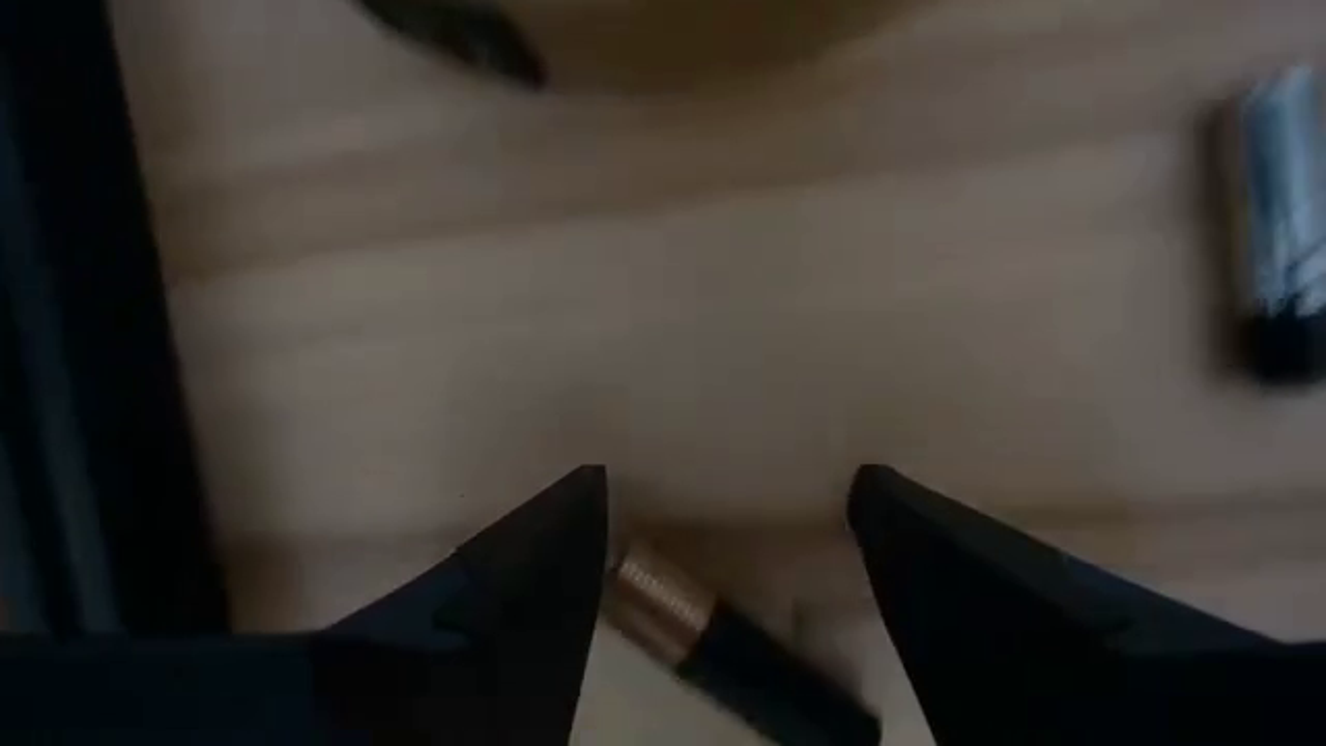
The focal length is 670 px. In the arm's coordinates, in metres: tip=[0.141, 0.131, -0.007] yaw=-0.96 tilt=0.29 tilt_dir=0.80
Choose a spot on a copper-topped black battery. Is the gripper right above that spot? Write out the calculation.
Copper-topped black battery: pixel (705, 643)
Where the gripper would land: (728, 491)
Gap right in the picture ~ -0.004 m
Gap up in the picture ~ -0.022 m
Picture right, in the arm's axes = (cos(yaw), sin(yaw)) = (cos(-0.96), sin(-0.96)) = (0.574, -0.819)
Picture up, in the arm's axes = (-sin(yaw), cos(yaw)) = (0.819, 0.574)
Move = gap right * picture right + gap up * picture up = -0.004 * (0.574, -0.819) + (-0.022) * (0.819, 0.574) = (-0.020, -0.009) m
Goal = tip + move = (0.141, 0.131) + (-0.020, -0.009) = (0.121, 0.122) m
Length of the move = sqrt((-0.020)**2 + (-0.009)**2) = 0.022 m
Lined up (within 0.02 m)? 0.022 >= 0.02, so no
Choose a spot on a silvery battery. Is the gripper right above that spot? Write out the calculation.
Silvery battery: pixel (1275, 228)
Where the gripper would land: (728, 491)
Gap right in the picture ~ 0.079 m
Gap up in the picture ~ 0.042 m
Picture right, in the arm's axes = (cos(yaw), sin(yaw)) = (cos(-0.96), sin(-0.96)) = (0.574, -0.819)
Picture up, in the arm's axes = (-sin(yaw), cos(yaw)) = (0.819, 0.574)
Move = gap right * picture right + gap up * picture up = 0.079 * (0.574, -0.819) + 0.042 * (0.819, 0.574) = (0.080, -0.041) m
Goal = tip + move = (0.141, 0.131) + (0.080, -0.041) = (0.221, 0.090) m
Length of the move = sqrt(0.080**2 + (-0.041)**2) = 0.090 m
Lined up (within 0.02 m)? 0.090 >= 0.02, so no
